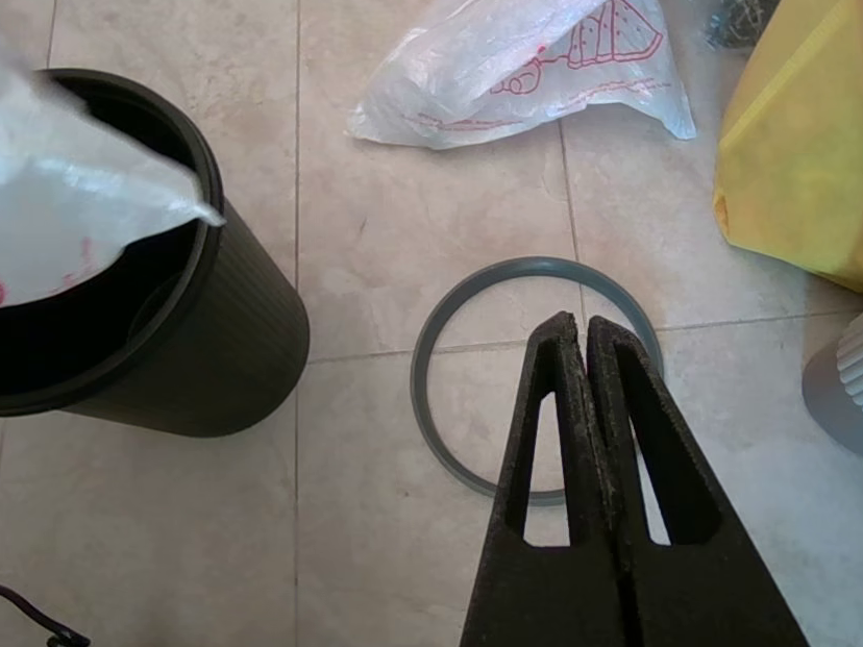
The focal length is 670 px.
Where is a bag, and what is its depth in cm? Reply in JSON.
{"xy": [516, 55], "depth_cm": 65.5}
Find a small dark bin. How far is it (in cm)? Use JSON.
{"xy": [165, 347], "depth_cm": 44.5}
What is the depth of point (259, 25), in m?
0.79
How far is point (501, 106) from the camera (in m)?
0.69
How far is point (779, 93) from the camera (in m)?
0.59
